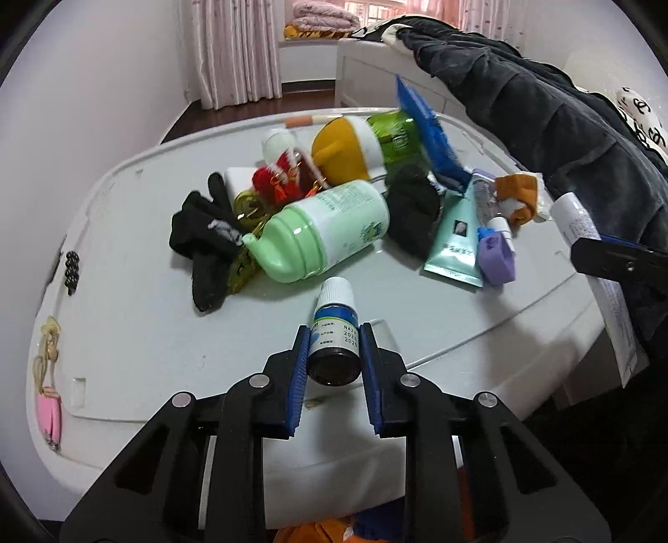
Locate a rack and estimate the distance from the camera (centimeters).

No rack in view.

In this picture, how far from the camera is the white lid at (336, 293)?

Around 13.4cm.

Tell me how far into the scene the surface at (380, 363) sits, measured from the camera.

Around 8.7cm.

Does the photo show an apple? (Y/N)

N.

